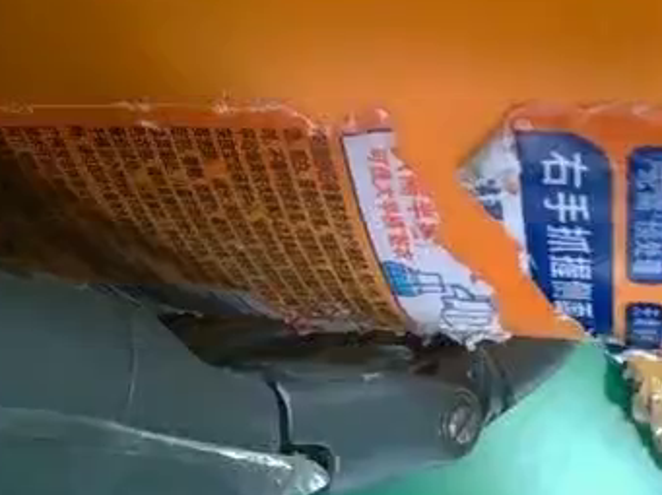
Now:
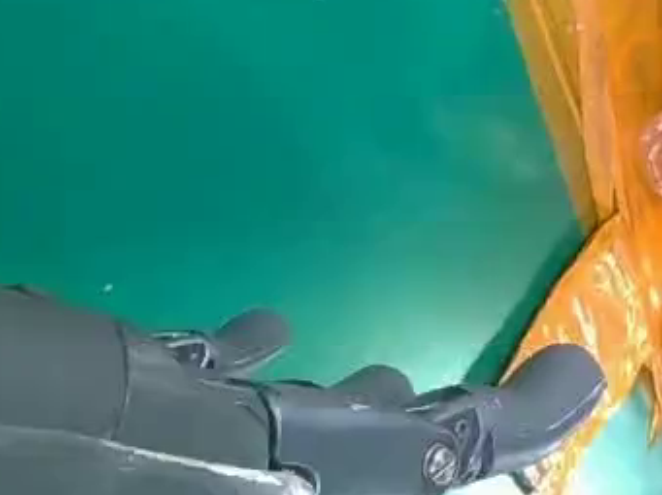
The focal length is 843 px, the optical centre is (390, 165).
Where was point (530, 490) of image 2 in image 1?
out of view
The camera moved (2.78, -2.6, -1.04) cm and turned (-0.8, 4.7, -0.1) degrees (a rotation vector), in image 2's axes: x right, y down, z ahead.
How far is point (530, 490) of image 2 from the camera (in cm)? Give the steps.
Same point in image 1: out of view, so can't triangulate
Depth ≈ 42.1 cm
